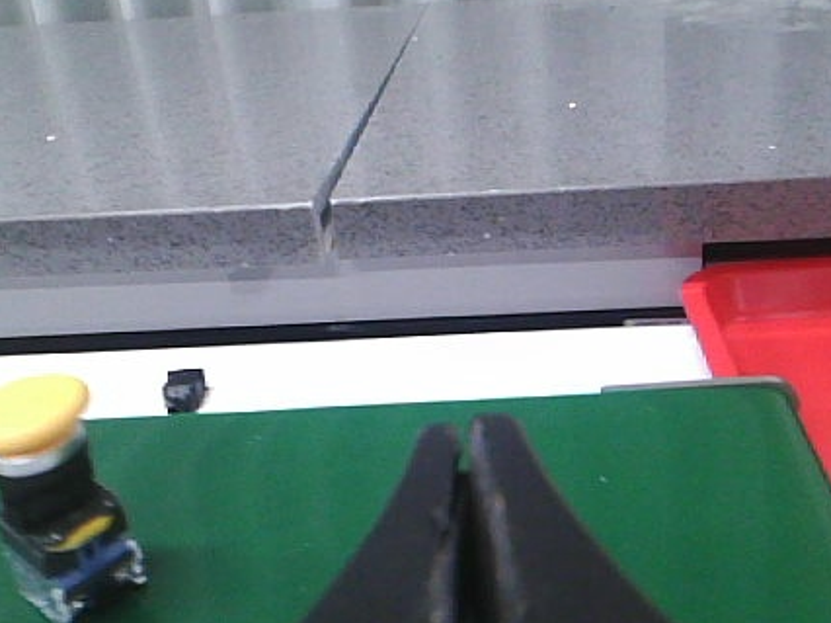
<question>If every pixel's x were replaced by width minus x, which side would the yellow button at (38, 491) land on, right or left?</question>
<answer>right</answer>
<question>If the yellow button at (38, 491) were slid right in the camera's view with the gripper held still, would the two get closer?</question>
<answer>yes</answer>
